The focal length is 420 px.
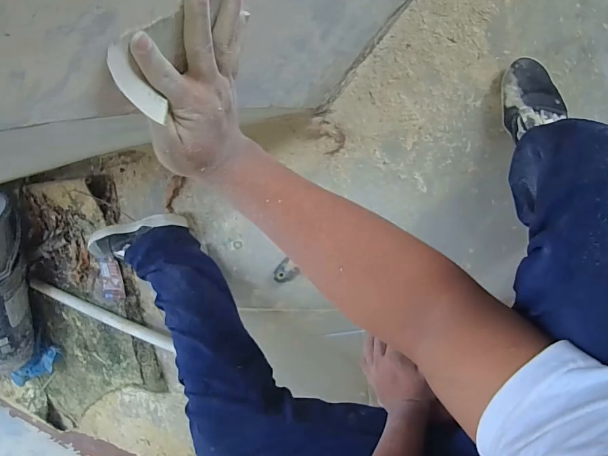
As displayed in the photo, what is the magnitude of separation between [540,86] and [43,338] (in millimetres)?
1472

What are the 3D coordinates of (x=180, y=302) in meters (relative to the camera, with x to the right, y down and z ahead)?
(-0.220, 0.131, 0.710)

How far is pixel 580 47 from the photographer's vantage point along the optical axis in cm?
49.6

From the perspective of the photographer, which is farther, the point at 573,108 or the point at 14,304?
the point at 14,304

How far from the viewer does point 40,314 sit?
114.0cm

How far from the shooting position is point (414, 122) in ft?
2.07

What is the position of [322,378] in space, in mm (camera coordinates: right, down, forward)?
(39, 330, 869)

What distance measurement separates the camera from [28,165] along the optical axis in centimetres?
94.2

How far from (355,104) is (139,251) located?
19.00 inches

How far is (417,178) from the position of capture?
2.147 feet

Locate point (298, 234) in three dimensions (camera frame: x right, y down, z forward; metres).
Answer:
(-0.004, 0.005, 0.315)

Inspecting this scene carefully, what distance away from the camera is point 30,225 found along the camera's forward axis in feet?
3.23

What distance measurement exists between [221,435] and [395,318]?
0.40 m

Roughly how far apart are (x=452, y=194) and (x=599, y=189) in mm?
483

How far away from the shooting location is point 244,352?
64.5cm

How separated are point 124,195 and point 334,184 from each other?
0.49 m

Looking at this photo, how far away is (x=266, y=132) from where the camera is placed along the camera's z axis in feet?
2.35

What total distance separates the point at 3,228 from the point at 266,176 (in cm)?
96.8

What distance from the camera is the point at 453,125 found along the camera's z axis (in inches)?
24.04
